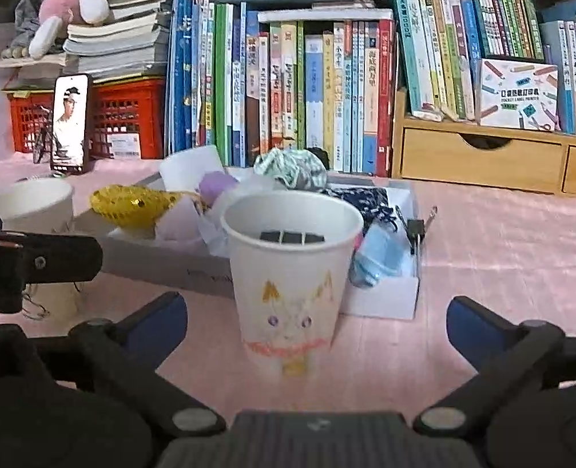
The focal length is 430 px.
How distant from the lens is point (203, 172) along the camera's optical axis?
450 mm

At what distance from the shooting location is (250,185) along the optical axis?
0.34 metres

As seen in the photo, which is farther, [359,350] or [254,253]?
[359,350]

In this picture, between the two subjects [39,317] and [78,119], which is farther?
[78,119]

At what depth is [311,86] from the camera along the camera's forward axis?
622 millimetres

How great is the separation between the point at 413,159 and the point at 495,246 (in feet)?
0.71

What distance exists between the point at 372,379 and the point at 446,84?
497 millimetres

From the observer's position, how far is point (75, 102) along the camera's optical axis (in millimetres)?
603

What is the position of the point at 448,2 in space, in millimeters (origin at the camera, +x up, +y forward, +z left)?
(339, 529, -233)

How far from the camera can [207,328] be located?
275 millimetres

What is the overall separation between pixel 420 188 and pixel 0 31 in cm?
84.4

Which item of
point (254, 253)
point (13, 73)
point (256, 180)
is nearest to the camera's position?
point (254, 253)

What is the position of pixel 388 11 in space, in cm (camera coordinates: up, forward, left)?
(30.5, 51.9, -13.5)

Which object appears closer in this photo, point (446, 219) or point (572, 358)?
point (572, 358)

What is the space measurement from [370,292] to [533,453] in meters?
0.24

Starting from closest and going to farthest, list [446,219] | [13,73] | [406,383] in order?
[406,383], [446,219], [13,73]

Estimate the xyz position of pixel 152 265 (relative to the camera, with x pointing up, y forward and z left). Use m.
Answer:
(-0.025, 0.316, 0.104)

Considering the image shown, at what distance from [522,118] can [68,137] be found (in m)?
0.69

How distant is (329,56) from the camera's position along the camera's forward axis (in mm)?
591

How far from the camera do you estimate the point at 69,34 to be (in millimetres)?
609

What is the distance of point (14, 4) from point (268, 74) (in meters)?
0.60

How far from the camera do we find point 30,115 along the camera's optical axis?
699 millimetres

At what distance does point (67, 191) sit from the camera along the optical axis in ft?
0.86
